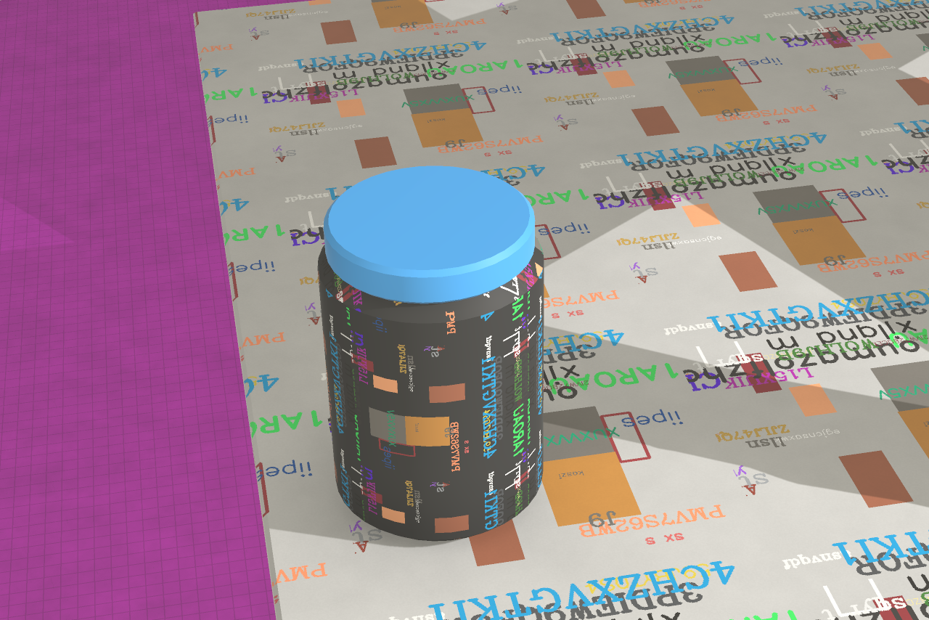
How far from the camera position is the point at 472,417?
0.649 metres

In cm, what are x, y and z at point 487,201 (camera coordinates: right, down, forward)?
(0.9, -4.2, 65.3)

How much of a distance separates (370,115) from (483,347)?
0.397m

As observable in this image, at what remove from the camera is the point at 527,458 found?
68.2cm

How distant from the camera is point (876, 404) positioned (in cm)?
75.8

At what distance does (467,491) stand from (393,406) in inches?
2.00

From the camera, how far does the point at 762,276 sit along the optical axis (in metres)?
0.847

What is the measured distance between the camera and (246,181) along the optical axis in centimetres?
93.9

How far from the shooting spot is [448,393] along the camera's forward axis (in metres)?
0.639

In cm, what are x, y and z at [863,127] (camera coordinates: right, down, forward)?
(23.3, -10.6, 97.5)

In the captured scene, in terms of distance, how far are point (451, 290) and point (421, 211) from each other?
0.148 feet

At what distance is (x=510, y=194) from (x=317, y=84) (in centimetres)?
40.6

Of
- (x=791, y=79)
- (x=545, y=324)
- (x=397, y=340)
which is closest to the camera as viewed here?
(x=397, y=340)

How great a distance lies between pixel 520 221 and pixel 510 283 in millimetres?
25

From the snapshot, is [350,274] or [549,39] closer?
[350,274]

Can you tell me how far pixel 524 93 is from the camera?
102.1cm

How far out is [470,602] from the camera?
65.9 centimetres

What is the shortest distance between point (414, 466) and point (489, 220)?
10.2 centimetres

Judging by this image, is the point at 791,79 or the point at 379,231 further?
the point at 791,79

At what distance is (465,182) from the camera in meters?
0.666

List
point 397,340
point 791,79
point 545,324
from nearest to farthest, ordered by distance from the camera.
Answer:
point 397,340
point 545,324
point 791,79

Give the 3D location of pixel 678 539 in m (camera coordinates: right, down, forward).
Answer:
(0.088, 0.094, 0.687)

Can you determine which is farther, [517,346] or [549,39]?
[549,39]
